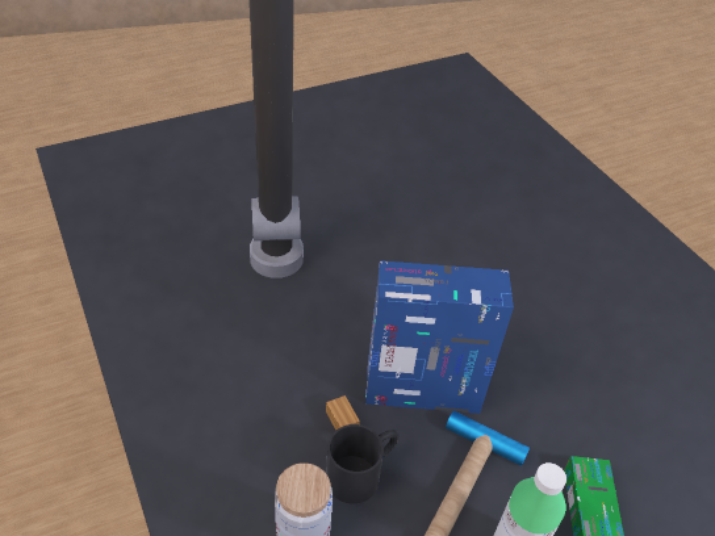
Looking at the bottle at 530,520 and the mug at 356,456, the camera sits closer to the bottle.
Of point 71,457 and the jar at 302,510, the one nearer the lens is the jar at 302,510.
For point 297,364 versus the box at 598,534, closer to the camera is the box at 598,534.
